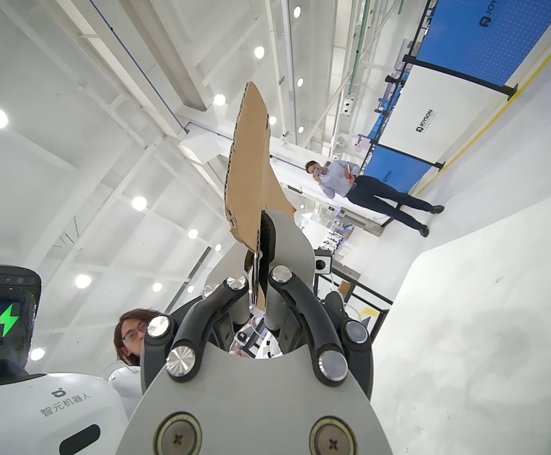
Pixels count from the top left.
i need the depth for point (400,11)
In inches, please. 139.4 inches.
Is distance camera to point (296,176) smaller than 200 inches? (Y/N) Y.
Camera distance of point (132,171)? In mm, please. 2978 millimeters.
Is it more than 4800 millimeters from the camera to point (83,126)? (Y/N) N.
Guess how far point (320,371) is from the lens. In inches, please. 2.3 inches.
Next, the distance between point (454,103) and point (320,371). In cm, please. 346.5 centimeters.
